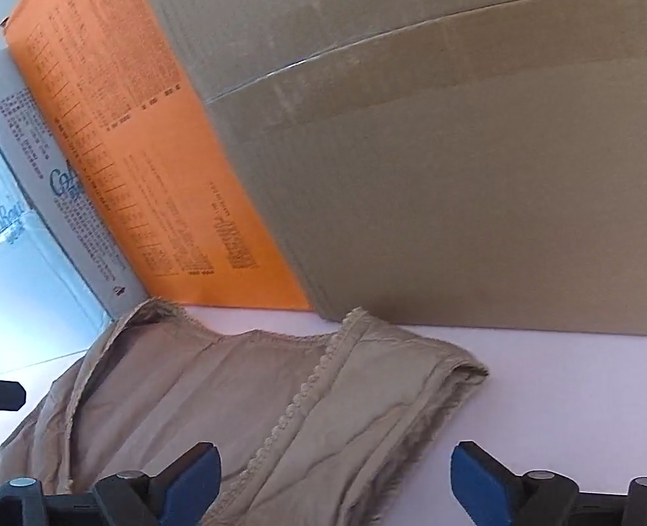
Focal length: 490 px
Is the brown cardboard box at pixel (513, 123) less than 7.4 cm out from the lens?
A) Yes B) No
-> B
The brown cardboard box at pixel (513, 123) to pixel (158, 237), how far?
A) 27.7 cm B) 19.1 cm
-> A
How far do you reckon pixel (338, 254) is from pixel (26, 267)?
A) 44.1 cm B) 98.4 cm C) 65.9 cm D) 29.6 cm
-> D
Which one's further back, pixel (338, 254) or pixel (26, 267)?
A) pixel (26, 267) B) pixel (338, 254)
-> A
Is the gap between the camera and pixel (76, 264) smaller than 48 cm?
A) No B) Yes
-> B
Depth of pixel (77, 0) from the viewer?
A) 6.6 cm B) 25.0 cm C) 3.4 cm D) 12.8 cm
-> B
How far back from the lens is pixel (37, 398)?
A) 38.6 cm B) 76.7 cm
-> A
